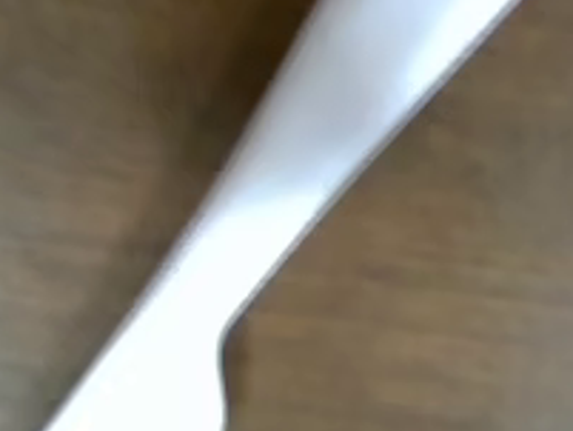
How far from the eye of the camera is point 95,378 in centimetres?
14.1

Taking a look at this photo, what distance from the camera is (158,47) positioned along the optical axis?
0.396ft

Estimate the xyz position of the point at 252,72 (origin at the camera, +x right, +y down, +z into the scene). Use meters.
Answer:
(-0.005, -0.019, 0.122)

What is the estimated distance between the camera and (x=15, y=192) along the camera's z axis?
13.1 centimetres

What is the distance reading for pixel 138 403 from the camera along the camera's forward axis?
0.468 feet

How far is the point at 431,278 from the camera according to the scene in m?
0.13

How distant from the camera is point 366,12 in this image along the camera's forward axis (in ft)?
0.38

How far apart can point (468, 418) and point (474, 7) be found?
63mm

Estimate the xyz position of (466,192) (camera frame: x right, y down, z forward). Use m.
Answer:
(0.024, -0.003, 0.127)

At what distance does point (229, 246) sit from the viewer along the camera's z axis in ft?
0.42

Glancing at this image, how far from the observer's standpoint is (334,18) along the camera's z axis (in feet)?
0.38

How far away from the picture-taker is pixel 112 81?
0.12 meters

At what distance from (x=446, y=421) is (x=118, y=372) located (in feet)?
0.16

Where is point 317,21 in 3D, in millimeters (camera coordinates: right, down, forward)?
(4, -25, 117)

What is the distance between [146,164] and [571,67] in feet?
0.19

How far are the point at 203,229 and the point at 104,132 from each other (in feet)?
0.06

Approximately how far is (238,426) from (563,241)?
0.06m

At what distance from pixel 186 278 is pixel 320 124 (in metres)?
0.03
